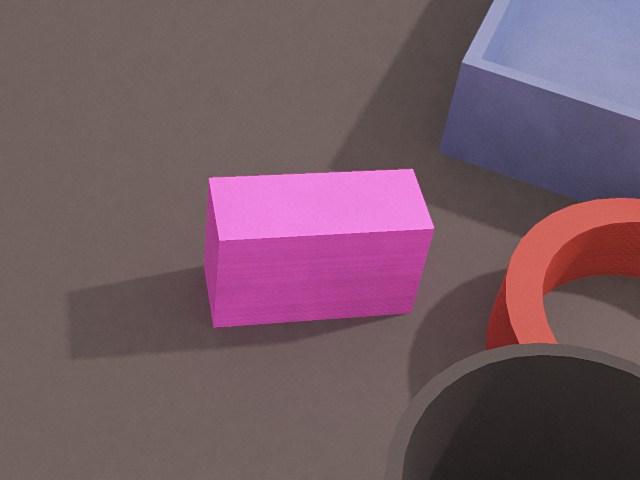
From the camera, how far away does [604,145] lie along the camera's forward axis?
341 millimetres

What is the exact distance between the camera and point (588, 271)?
332 mm

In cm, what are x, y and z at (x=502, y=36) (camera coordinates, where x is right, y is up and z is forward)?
(6.8, 7.6, 39.1)

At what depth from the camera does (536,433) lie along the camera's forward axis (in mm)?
219

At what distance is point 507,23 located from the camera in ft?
1.286

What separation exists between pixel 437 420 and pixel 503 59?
0.772 ft

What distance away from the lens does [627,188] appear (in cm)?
34.8

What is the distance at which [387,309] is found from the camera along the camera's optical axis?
31.1cm

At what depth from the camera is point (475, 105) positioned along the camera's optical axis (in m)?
0.349

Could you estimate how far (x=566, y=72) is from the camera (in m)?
0.405

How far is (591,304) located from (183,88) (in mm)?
160

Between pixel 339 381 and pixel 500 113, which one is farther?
pixel 500 113

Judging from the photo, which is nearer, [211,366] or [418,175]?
[211,366]

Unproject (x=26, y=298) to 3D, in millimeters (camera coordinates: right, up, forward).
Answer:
(-84, -17, 301)

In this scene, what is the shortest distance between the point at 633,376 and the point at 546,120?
15.4cm

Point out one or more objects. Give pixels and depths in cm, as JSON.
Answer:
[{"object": "block", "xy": [314, 246], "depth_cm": 28.5}]

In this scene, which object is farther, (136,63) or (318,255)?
(136,63)

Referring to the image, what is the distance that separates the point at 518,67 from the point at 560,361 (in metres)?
0.219
